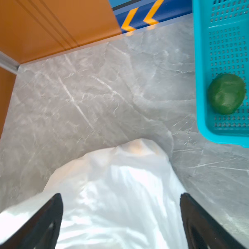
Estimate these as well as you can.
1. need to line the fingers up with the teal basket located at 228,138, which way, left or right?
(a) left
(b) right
b
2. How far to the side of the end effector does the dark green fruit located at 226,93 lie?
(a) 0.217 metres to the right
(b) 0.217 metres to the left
a
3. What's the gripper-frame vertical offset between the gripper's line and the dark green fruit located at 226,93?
0.005 metres up.
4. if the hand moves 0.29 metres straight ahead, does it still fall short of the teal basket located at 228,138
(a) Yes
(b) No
b
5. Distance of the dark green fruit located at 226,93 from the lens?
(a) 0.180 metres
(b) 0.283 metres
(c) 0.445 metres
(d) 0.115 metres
b
